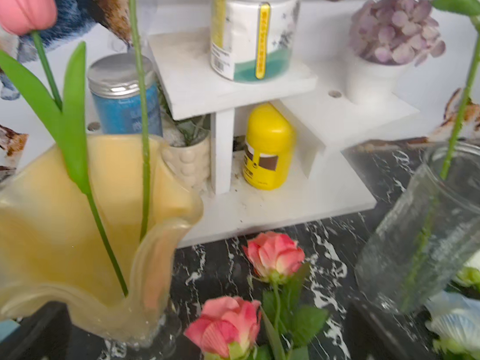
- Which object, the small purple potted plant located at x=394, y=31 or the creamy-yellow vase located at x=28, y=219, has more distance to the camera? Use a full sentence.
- Seen from the camera, of the small purple potted plant located at x=394, y=31 and the creamy-yellow vase located at x=28, y=219 the further one is the small purple potted plant.
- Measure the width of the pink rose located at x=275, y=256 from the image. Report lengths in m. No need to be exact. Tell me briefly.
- Measured across, the pink rose located at x=275, y=256 comes to 0.06m.
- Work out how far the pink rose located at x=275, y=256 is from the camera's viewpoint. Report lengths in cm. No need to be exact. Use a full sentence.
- Seen from the camera, the pink rose located at x=275, y=256 lies at a depth of 35cm.
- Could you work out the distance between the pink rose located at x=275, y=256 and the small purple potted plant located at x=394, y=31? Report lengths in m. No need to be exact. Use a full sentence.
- The 3D distance between the pink rose located at x=275, y=256 and the small purple potted plant located at x=394, y=31 comes to 0.27m.
